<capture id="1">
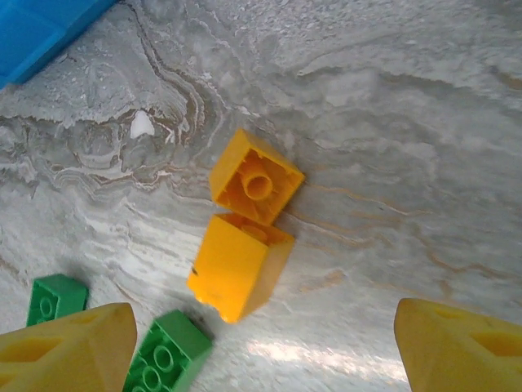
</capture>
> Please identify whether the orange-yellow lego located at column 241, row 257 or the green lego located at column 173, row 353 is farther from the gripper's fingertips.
green lego
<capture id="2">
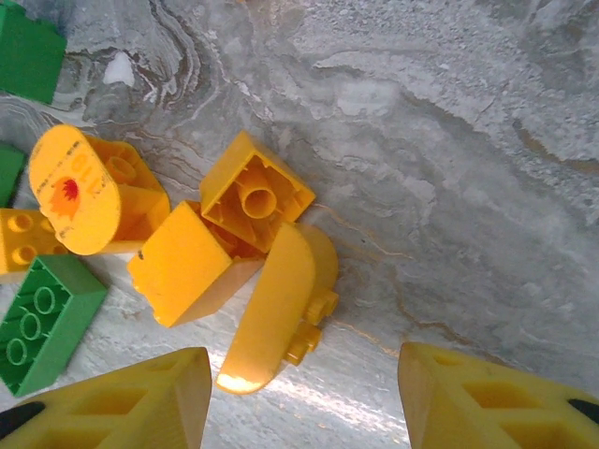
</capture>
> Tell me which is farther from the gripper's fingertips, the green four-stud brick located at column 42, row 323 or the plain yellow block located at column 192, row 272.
green four-stud brick
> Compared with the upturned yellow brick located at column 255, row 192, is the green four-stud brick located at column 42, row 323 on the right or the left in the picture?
left
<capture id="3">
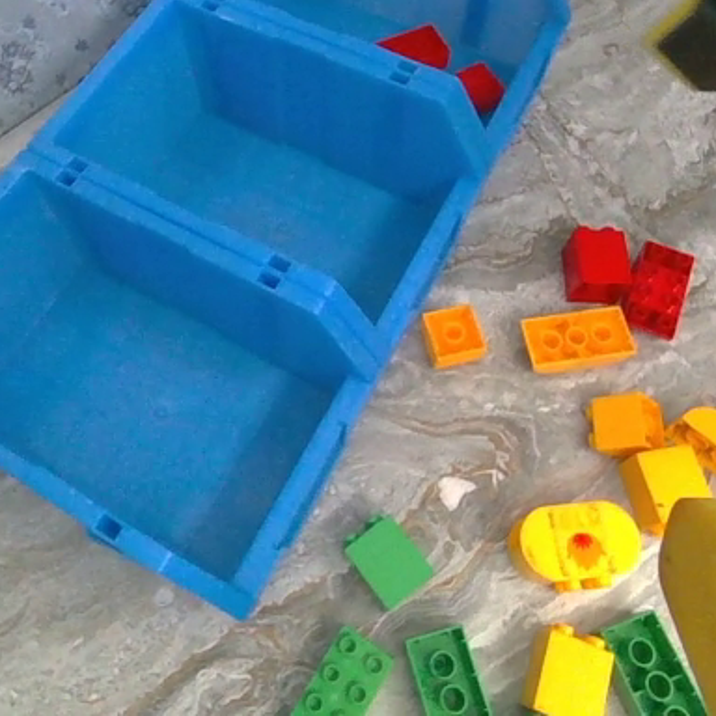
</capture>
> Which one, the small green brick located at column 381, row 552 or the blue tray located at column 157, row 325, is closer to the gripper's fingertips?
small green brick
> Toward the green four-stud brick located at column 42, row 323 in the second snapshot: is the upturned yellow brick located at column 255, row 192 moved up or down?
down
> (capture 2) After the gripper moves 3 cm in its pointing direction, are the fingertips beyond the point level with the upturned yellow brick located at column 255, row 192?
No.
